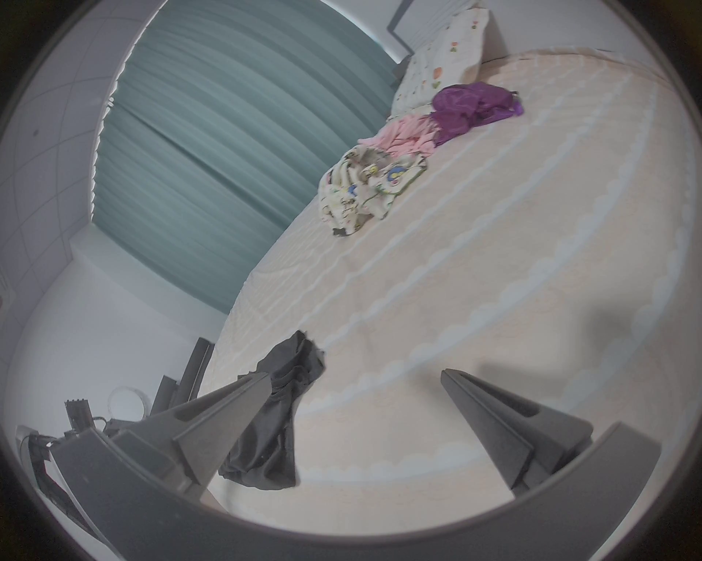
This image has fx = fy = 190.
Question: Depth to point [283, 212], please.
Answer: About 1.58 m.

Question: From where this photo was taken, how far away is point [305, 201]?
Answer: About 1.54 m.

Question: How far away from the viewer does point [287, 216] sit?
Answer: About 1.61 m.

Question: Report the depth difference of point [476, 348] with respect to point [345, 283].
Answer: About -0.17 m.

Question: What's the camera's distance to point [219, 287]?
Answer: About 2.09 m.

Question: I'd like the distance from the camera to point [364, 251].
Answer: About 0.30 m.

